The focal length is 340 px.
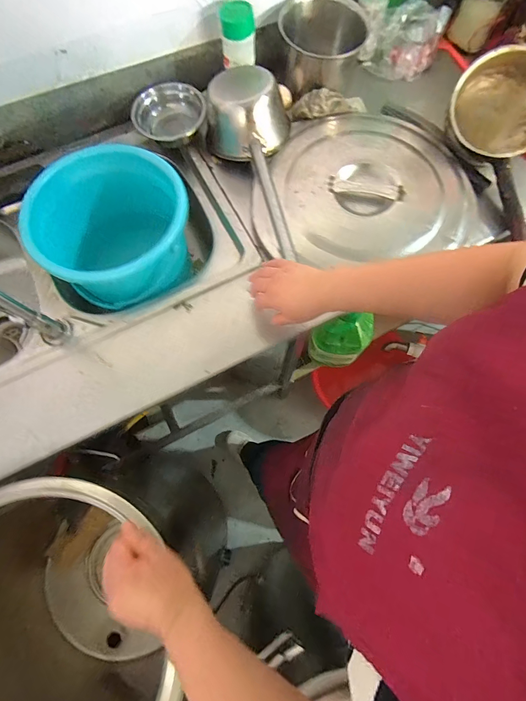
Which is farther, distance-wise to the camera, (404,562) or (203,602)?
(203,602)

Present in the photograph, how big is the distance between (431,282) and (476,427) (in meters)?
0.262

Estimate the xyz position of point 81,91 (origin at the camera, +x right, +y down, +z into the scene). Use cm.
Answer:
(-35.2, -50.4, 66.2)

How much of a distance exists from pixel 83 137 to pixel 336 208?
56.9cm

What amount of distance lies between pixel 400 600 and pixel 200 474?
115.3cm

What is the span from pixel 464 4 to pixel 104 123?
0.844 metres

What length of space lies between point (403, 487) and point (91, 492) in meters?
0.507

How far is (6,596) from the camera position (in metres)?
0.754

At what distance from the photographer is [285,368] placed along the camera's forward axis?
1063mm

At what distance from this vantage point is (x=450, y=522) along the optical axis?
0.548ft

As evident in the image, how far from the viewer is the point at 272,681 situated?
335mm

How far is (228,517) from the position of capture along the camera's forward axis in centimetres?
123.7

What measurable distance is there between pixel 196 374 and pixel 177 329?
0.301 ft

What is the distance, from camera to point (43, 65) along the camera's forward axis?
60.8cm

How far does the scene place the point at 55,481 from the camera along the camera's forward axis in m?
0.537

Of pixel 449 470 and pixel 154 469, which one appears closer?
pixel 449 470

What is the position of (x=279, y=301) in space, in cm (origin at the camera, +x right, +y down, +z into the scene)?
(2.4, -7.3, 50.8)

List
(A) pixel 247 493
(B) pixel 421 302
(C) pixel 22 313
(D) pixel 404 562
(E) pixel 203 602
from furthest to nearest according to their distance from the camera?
1. (A) pixel 247 493
2. (C) pixel 22 313
3. (B) pixel 421 302
4. (E) pixel 203 602
5. (D) pixel 404 562

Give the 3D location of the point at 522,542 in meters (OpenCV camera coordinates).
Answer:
(0.112, 0.083, 0.147)

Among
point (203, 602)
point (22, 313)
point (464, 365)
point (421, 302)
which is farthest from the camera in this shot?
point (22, 313)

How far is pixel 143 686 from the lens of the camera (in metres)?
0.792

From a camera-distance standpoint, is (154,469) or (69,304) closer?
(69,304)

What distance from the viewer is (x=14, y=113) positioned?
25.71 inches
